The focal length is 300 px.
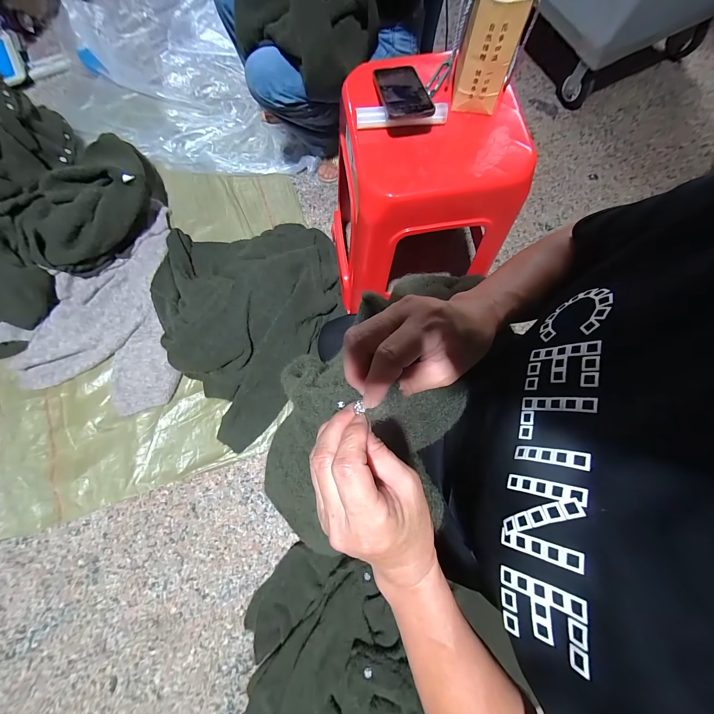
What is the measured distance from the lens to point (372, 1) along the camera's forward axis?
2.232ft

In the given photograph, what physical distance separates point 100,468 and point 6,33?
1.724 m

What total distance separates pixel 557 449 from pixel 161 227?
4.092ft

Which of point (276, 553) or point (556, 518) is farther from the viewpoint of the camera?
point (276, 553)

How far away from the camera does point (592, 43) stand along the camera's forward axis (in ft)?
2.977

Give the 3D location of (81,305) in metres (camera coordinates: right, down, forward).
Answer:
(-0.861, -0.160, 0.947)

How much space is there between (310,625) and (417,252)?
104.7 centimetres

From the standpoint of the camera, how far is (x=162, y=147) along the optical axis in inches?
43.48

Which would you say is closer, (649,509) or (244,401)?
(649,509)

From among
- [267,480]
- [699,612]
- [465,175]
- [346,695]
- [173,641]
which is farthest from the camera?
[173,641]

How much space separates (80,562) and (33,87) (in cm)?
172.3

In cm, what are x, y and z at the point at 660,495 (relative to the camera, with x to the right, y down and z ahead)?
(14.7, 6.7, 14.7)

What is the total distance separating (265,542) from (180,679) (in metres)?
0.372

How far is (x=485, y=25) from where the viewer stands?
411 millimetres

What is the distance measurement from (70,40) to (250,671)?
7.270 ft

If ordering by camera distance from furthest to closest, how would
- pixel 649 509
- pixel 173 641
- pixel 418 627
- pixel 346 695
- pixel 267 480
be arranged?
pixel 173 641 > pixel 346 695 > pixel 267 480 > pixel 418 627 > pixel 649 509

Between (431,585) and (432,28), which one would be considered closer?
(431,585)

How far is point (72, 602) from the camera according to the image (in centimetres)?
81.4

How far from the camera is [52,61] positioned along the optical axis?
1.212 meters

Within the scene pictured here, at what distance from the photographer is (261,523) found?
0.849 meters

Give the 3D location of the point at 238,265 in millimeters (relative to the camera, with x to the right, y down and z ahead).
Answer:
(-365, -282, 932)

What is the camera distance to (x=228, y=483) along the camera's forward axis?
0.873m

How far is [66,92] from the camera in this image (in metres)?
1.178
